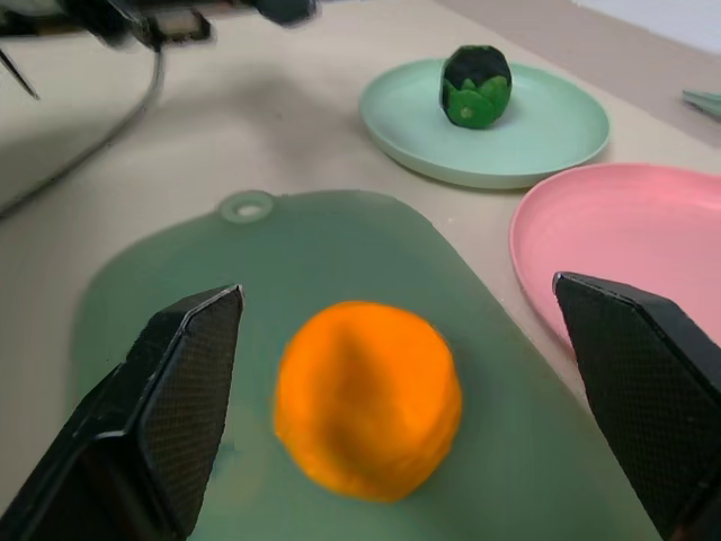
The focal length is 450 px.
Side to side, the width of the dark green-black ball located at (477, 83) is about fifty-four millimetres.
